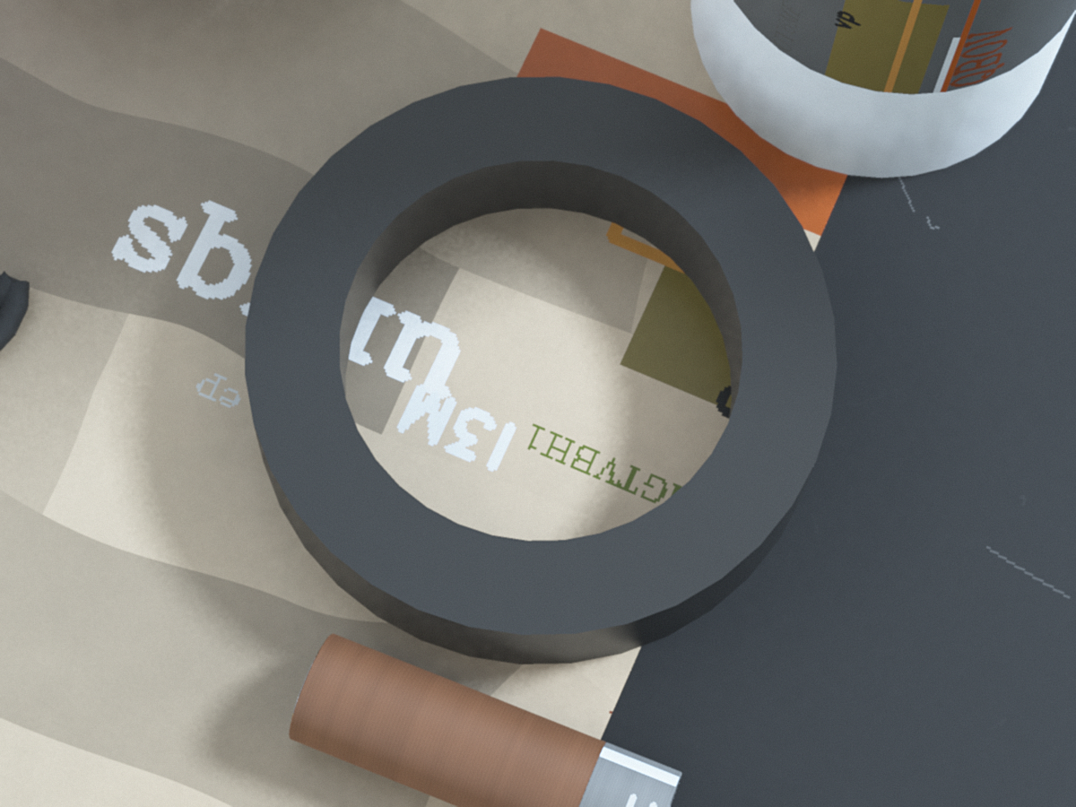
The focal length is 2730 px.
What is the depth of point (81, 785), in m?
0.510
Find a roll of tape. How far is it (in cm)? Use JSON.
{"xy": [603, 177], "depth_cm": 52.9}
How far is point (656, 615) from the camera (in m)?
0.500
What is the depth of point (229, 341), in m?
0.539
